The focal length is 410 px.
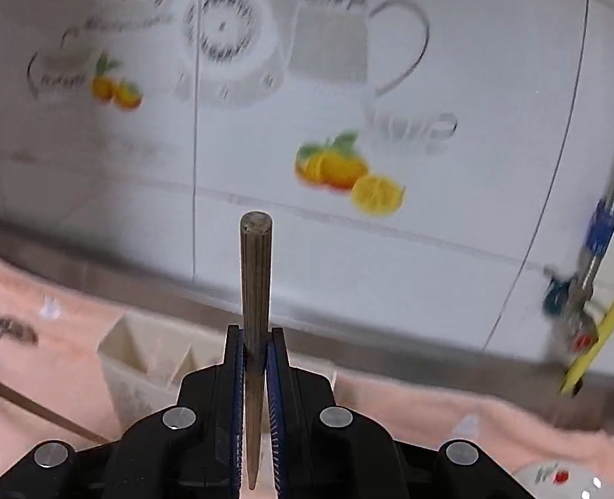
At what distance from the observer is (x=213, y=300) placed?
0.431 metres

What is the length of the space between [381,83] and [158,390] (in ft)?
0.980

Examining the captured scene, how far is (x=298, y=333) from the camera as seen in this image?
415mm

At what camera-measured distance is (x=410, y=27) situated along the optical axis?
11.07 inches

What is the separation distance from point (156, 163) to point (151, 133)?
0.107 ft

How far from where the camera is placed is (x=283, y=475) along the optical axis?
69 mm

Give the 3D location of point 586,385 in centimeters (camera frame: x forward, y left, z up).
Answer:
(37.0, -32.4, -15.3)

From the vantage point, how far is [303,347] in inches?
16.60

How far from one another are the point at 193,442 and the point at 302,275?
1.125ft

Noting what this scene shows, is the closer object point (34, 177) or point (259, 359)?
point (259, 359)

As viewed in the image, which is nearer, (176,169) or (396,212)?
(396,212)

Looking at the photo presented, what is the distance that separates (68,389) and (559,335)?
554mm

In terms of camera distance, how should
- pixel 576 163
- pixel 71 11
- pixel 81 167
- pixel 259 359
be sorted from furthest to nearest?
pixel 81 167, pixel 71 11, pixel 576 163, pixel 259 359

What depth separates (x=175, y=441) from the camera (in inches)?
2.71

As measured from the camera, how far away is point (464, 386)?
403mm

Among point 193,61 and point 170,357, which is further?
point 170,357

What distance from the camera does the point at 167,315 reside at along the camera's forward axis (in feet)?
1.467

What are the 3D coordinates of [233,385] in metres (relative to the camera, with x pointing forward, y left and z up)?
(0.088, 0.016, -0.031)

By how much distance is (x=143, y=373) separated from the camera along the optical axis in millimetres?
365

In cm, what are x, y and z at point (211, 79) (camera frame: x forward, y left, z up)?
(33.5, 8.2, 15.1)

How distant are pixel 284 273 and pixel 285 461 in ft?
1.139

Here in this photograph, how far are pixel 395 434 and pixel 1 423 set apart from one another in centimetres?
44.7

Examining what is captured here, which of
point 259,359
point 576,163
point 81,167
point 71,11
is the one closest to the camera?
point 259,359
